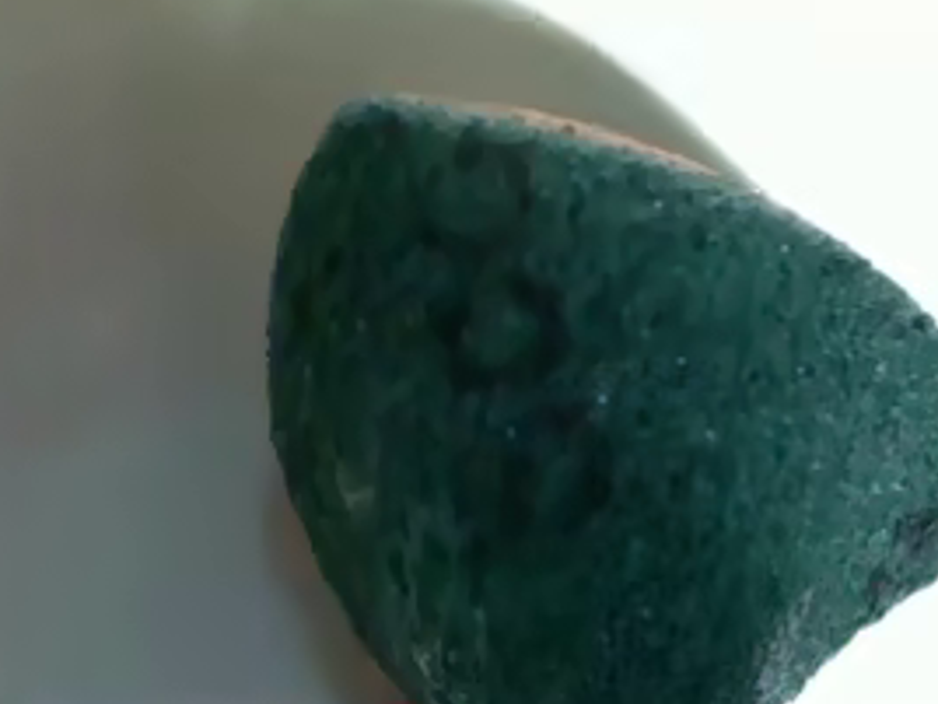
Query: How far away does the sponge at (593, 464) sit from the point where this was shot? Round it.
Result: 8 cm
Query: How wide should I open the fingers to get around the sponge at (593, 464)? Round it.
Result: 5 cm
